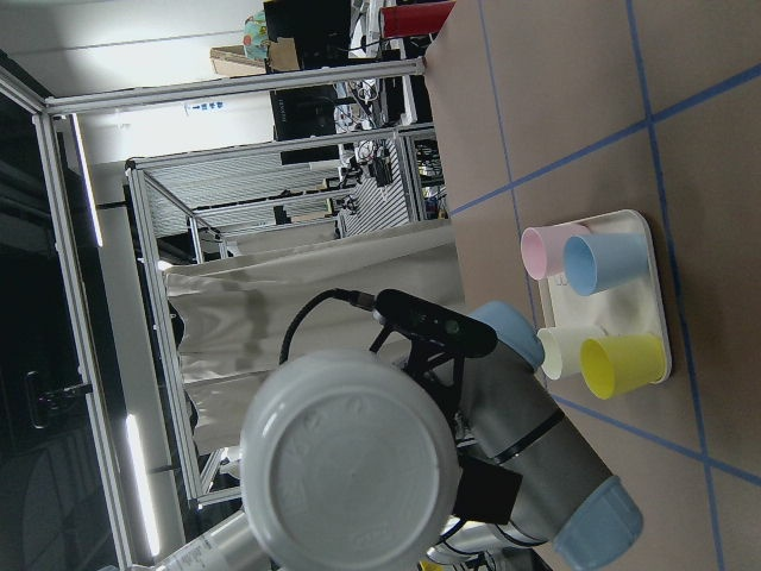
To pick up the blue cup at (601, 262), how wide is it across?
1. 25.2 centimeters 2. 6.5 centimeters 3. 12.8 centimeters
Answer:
2
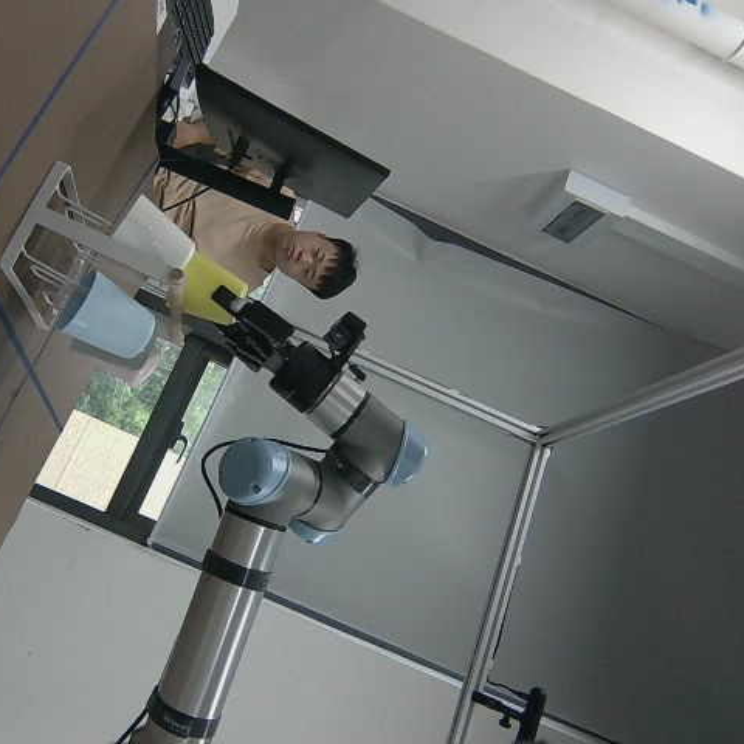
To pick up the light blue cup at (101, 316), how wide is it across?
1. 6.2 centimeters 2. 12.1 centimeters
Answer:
1
